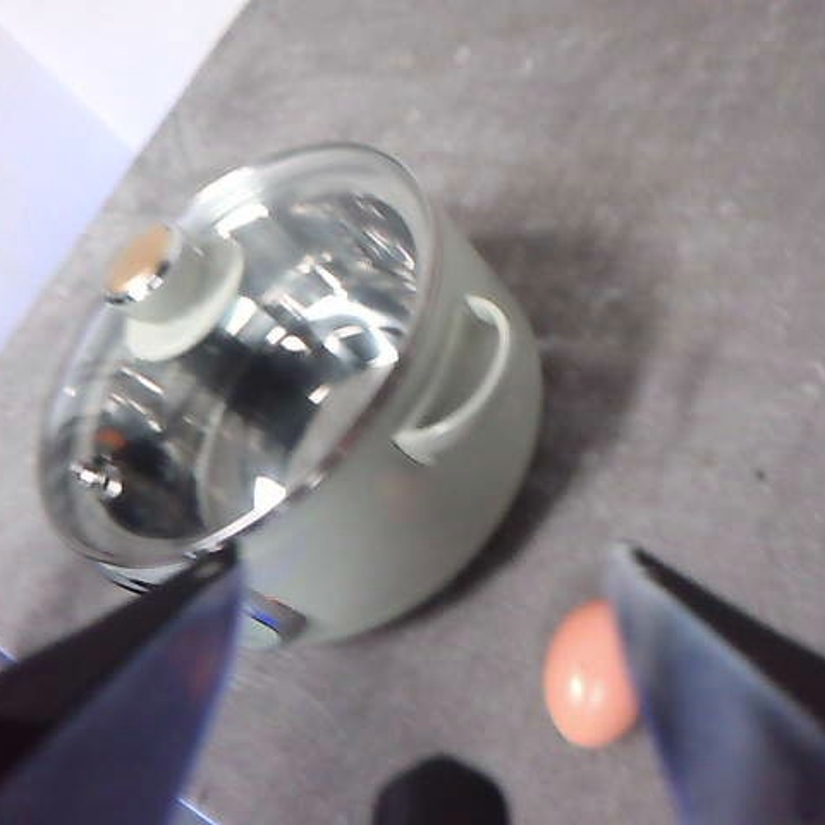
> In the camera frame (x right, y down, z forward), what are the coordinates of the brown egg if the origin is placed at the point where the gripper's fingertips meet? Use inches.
(2.5, 3.4, 7.0)
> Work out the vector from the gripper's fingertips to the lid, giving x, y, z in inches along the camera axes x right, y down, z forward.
(-4.2, -3.1, 13.3)
